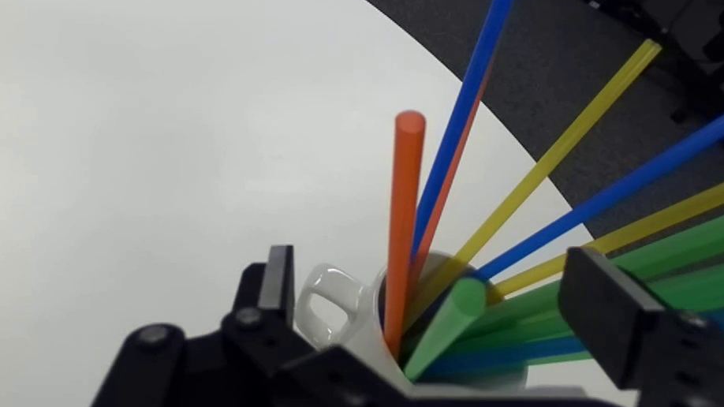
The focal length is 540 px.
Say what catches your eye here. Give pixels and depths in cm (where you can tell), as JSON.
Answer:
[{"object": "green straw", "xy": [449, 324]}, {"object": "orange-red straw", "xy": [405, 217]}, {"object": "handle", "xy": [323, 278], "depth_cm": 27.8}]

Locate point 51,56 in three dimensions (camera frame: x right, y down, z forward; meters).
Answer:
(-0.231, -0.110, 0.384)

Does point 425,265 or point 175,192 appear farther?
point 175,192

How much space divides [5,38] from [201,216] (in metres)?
0.198

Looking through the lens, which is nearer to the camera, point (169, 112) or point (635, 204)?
point (169, 112)

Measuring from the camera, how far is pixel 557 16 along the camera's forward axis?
9.553 feet

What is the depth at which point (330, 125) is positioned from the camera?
1.575 ft

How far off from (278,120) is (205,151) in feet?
0.258

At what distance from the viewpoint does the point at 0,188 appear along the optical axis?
311 mm

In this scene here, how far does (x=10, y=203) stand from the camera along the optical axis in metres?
0.309

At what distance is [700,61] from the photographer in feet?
10.507

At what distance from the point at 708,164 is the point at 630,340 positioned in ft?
9.611

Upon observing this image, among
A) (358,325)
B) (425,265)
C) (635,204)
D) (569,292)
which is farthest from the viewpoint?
(635,204)

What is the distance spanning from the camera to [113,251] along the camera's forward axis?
323mm

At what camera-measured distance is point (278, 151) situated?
43.4 centimetres

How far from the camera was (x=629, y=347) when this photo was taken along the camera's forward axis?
13.3cm

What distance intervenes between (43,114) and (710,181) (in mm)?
2782

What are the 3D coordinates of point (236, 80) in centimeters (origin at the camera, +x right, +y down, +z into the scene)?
(-10.9, -10.7, 45.9)
